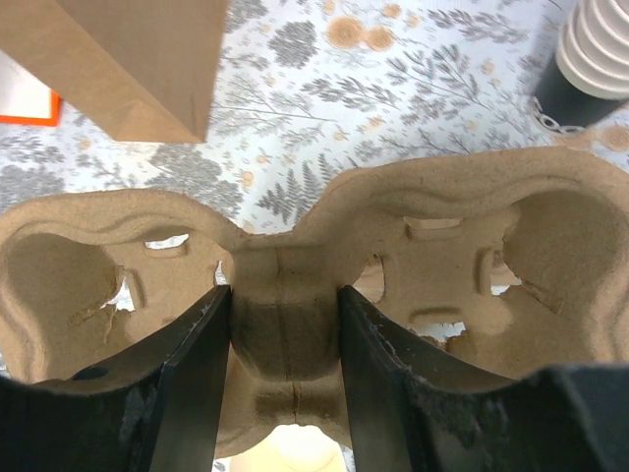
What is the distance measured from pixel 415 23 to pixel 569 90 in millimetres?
196

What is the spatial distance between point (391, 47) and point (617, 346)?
426 millimetres

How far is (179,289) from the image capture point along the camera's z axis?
0.529 feet

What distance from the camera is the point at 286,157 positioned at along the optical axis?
18.49 inches

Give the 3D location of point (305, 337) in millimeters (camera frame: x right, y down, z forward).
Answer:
(-3, 32, 133)

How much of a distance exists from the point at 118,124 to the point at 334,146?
23.7 centimetres

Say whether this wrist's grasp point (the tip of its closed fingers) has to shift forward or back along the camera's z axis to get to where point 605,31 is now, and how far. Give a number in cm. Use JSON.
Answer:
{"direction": "forward", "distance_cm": 14.6}

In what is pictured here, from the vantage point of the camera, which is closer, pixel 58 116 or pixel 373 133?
pixel 373 133

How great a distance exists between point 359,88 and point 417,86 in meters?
0.062

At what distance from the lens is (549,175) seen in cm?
11.8

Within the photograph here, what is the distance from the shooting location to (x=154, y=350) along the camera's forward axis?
8.5 centimetres

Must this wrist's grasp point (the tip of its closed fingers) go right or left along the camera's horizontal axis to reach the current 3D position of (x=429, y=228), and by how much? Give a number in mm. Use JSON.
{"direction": "right", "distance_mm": 51}

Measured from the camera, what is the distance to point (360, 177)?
4.79 inches

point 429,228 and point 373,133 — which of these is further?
point 373,133

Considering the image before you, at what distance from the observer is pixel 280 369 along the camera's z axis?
138 mm

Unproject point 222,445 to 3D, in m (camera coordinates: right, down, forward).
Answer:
(-0.033, 0.075, 0.148)

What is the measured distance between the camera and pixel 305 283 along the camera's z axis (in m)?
0.130

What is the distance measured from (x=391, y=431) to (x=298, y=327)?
0.065m

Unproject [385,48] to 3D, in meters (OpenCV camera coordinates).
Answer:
(0.079, -0.210, 0.483)

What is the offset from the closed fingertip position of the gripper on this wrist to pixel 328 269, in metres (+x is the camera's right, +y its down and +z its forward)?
(0.015, -0.010, -0.017)

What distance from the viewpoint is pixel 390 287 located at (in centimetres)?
16.3

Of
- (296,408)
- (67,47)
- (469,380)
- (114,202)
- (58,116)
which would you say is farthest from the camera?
(58,116)

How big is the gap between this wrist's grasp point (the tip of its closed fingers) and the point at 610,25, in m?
0.295

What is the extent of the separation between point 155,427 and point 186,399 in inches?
0.69

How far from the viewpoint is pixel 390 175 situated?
12.0cm

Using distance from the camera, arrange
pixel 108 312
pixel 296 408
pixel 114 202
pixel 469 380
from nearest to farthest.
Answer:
pixel 469 380, pixel 114 202, pixel 296 408, pixel 108 312

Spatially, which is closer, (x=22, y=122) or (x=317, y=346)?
(x=317, y=346)
